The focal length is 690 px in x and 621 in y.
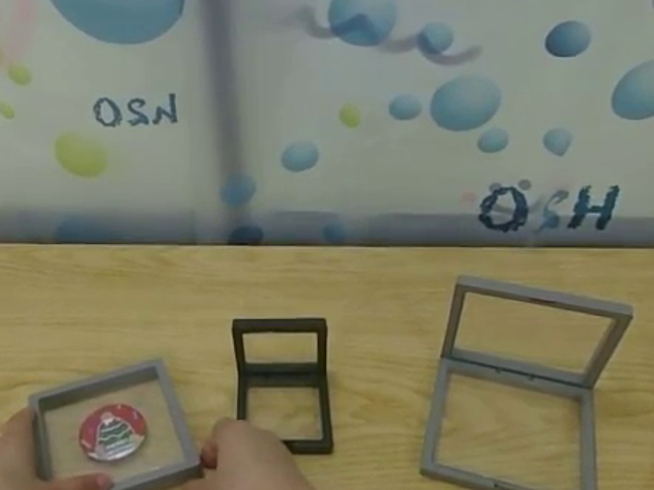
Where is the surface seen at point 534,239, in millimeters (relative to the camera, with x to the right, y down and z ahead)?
(203, -8, 733)

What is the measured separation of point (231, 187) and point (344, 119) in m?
0.135

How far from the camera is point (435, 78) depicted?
61.0 cm

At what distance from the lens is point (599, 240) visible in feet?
2.401

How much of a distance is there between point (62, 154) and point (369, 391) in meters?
0.372

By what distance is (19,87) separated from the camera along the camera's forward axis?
58.7 cm

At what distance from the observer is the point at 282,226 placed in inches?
28.48

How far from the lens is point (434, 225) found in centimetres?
73.1

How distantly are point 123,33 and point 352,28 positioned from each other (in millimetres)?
194

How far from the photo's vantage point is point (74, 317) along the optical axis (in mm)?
601

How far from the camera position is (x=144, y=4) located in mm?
536

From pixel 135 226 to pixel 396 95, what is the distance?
1.006 ft

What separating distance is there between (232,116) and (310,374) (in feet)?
0.864

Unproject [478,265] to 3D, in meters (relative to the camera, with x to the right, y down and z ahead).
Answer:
(0.138, 0.020, 0.680)

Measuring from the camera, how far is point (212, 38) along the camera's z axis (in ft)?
1.859

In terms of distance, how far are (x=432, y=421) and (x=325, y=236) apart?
0.855 feet

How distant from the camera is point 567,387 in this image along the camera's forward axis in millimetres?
574

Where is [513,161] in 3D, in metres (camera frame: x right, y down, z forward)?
(0.171, -0.088, 0.679)
